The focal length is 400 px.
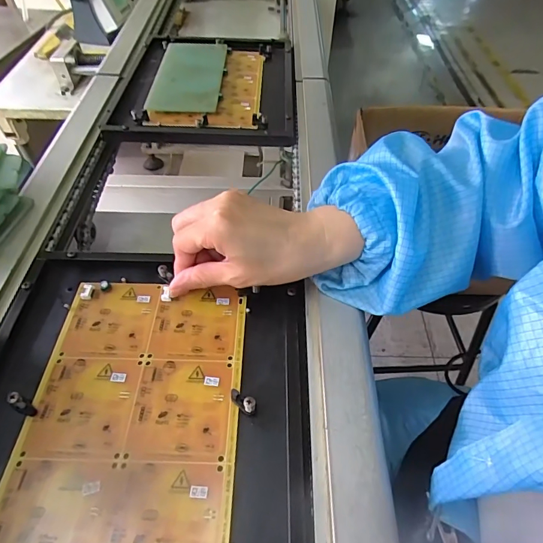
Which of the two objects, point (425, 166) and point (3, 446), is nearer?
point (3, 446)

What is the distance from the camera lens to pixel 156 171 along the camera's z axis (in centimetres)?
87.0

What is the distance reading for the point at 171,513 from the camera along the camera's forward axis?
0.236 meters

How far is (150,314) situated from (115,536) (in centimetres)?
15.2

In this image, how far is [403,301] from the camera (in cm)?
31.4

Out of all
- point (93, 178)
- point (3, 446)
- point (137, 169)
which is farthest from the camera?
point (137, 169)

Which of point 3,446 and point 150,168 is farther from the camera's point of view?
point 150,168

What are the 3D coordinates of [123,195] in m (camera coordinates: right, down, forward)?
(-0.321, -0.164, 0.858)

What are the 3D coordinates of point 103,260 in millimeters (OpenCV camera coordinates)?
(-149, -10, 351)

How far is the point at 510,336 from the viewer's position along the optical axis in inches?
10.09

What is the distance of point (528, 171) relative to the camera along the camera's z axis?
29.6cm

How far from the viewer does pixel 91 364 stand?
0.295 metres

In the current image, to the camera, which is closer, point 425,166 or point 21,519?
point 21,519

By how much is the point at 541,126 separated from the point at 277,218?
207mm

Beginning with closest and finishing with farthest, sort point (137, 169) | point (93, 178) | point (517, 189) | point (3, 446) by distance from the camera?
point (3, 446)
point (517, 189)
point (93, 178)
point (137, 169)

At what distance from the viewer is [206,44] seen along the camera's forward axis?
2.048ft

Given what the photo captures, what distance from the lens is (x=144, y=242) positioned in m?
0.504

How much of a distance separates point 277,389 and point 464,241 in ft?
0.596

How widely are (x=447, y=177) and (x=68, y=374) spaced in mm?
321

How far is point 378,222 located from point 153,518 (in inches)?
9.60

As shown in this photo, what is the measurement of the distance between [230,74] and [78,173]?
0.273 metres

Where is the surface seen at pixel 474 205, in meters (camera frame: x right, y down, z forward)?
(0.153, -0.050, 0.299)

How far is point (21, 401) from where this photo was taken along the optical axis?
10.54 inches
